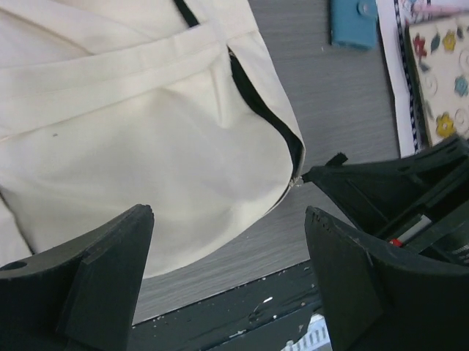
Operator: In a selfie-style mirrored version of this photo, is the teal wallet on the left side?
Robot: Yes
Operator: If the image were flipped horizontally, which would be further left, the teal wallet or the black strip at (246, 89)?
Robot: The teal wallet
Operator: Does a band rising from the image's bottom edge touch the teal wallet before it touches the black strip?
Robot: No
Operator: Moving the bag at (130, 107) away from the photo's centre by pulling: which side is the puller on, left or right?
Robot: Left
